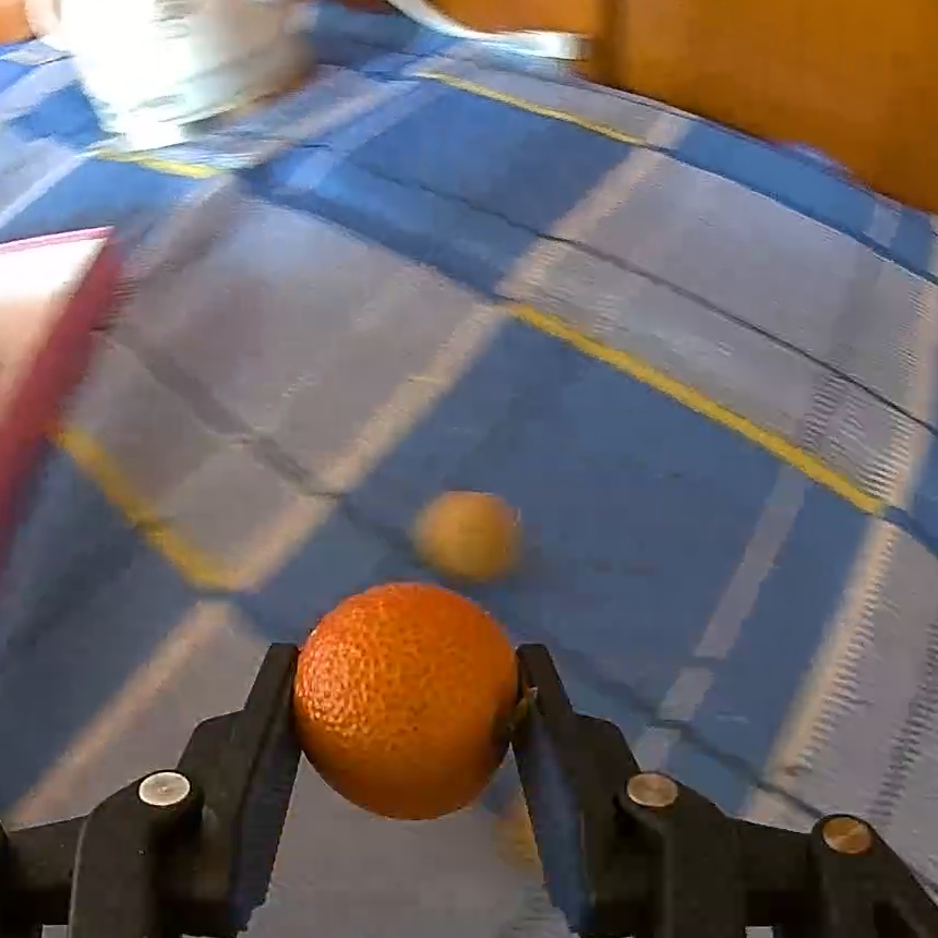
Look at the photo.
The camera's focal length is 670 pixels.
- Is the orange located at (405, 687) more than 2 centimeters wide from edge to edge? Yes or no?
= Yes.
- Quick one: is the orange located at (405, 687) closer to the lens than the white ceramic kettle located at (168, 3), or farther?
= closer
- Taking the white ceramic kettle as the starting point, is the orange located at (405, 687) up or down in the frame?
= down
- If the robot picked up the white ceramic kettle, which horizontal direction would it need to carry it to reach the orange located at (405, 687)?
= right
